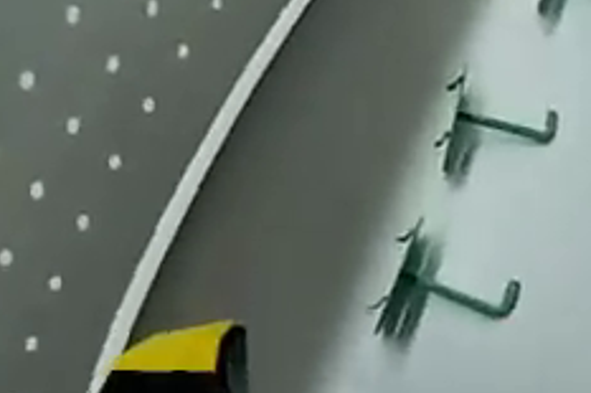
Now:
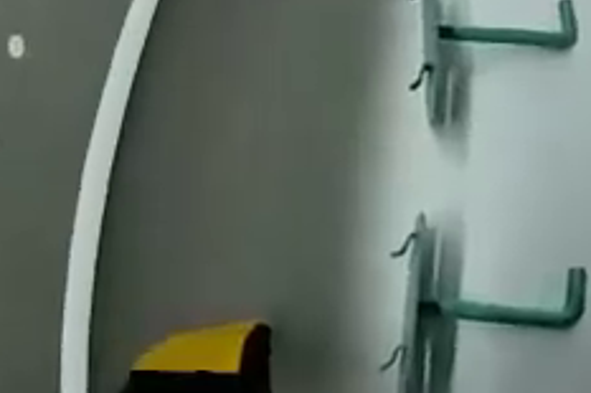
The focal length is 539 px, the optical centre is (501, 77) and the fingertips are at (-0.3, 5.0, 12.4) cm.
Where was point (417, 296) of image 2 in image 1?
[406, 268]
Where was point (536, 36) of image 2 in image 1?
[526, 130]
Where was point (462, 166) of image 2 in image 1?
[458, 201]
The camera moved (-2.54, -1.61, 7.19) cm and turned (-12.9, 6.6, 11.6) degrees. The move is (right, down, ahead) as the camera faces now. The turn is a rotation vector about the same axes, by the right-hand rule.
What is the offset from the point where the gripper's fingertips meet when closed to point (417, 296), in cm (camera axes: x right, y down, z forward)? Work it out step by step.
Match in image 1: (406, 268)
Lens distortion: significant, but it mostly cancels in the depth
With the camera's turn undone = (406, 268) rotated by (12.9, -6.6, -11.6) degrees = (375, 163)
Shift in y = 163 - 296 = -133 px
Pixels from centre = 163 - 77 = 86 px
Depth = (focal length · move down - pixels from centre · move ahead) / shift = (539 · (-1.61) - 86 · 7.19) / (-133) = (-867.79 - 618.34) / (-133) = -1486.13 / (-133) = 11.2 cm
Right of the camera ≈ -1.9 cm
Down from the camera ≈ 4.9 cm
From the fingertips = (right, down, depth) - fingertips = (-1.9, 4.9, 11.2) - (-0.3, 5.0, 12.4) = (-1.6, -0.1, -1.2) cm
If I closed now, would that point be between the fingertips? yes
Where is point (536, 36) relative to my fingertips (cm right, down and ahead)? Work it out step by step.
Match in image 1: (526, 130)
Lens distortion: small
With the camera's turn undone = (526, 130) rotated by (12.9, -6.6, -11.6) degrees = (462, 9)
Shift in x = 462 - 536 = -74 px
Pixels from centre = 462 - 501 = -39 px
Depth = (focal length · move right - pixels from centre · move ahead) / shift = (539 · (-2.54) - (-39) · 7.19) / (-74) = (-1369.06 - (-280.41)) / (-74) = -1088.65 / (-74) = 14.7 cm
Right of the camera = (x - centre x) · depth / focal length = (536 - 501) · 14.7 / 539 = 1.0 cm
Down from the camera = (y - centre y) · depth / focal length = (36 - 77) · 14.7 / 539 = -1.1 cm
From the fingertips = (right, down, depth) - fingertips = (1.0, -1.1, 14.7) - (-0.3, 5.0, 12.4) = (1.3, -6.1, 2.3) cm
If I closed now, would that point be between the fingertips? no
